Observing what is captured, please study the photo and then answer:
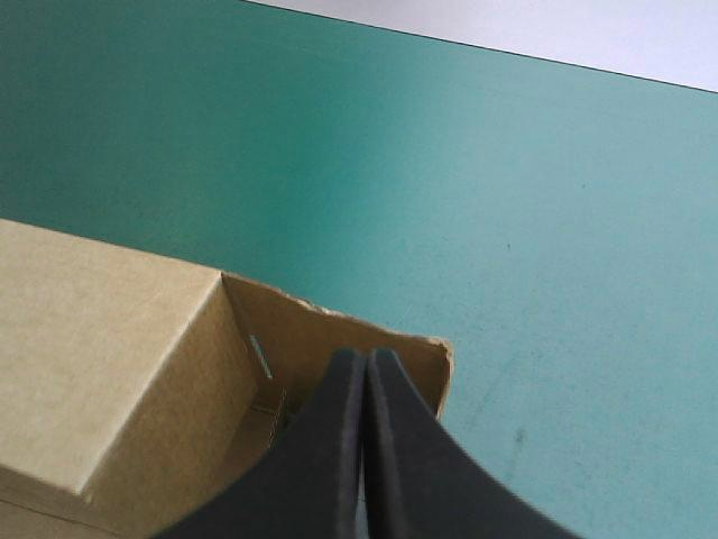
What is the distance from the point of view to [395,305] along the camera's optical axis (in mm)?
428

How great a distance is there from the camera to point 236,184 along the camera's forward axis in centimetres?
49.8

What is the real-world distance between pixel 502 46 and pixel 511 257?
0.243 metres

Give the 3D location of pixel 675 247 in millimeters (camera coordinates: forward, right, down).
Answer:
(438, 249, 3)

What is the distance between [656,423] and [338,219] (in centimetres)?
27.6

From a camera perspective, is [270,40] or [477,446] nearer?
[477,446]

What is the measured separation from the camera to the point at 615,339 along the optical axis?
404 millimetres

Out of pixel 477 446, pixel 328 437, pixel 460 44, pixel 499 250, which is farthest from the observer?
pixel 460 44

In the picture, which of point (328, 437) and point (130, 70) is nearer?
point (328, 437)

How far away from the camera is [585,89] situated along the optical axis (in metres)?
0.528

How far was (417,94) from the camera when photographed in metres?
0.540

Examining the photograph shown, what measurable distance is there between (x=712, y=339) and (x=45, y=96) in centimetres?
63.7

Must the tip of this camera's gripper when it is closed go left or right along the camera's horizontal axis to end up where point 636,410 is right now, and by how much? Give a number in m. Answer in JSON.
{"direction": "right", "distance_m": 0.187}

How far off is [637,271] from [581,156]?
4.54 inches

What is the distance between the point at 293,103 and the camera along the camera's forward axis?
0.544 m

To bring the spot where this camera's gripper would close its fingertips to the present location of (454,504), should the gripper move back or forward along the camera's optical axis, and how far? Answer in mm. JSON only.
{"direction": "back", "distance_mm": 56}

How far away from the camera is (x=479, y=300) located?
42.6cm

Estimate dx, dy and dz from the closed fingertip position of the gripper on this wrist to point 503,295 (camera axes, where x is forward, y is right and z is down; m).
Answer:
(0.304, 0.110, 0.008)

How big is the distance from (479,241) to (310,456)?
1.280ft

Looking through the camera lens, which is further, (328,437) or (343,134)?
(343,134)

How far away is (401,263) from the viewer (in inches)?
17.58

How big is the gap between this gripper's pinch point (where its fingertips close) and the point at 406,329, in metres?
0.299

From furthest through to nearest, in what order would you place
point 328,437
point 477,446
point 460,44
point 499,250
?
point 460,44 > point 499,250 > point 477,446 > point 328,437

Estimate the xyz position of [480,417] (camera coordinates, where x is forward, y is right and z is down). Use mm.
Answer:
(383, 85, 119)

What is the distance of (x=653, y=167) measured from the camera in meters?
0.477

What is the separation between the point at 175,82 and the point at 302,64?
13.1cm

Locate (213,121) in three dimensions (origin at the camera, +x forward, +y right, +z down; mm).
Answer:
(539, -140, -118)
